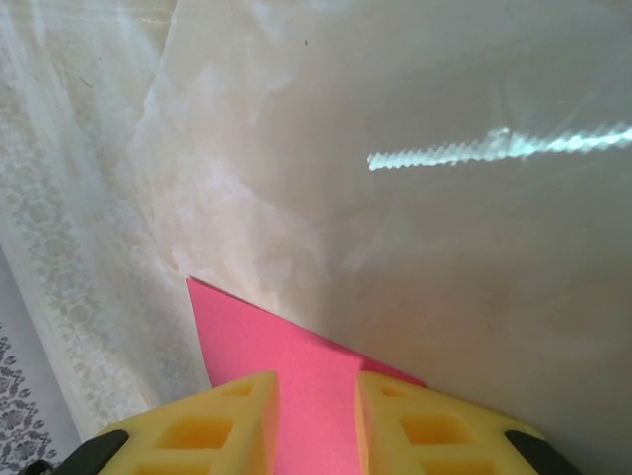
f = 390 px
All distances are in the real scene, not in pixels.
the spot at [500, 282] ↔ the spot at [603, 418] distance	25 mm
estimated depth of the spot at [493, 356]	67 mm
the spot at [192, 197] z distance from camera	123 mm
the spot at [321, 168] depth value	82 mm
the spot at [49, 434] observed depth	624 mm
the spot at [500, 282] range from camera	63 mm
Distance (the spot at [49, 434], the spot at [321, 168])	770 mm
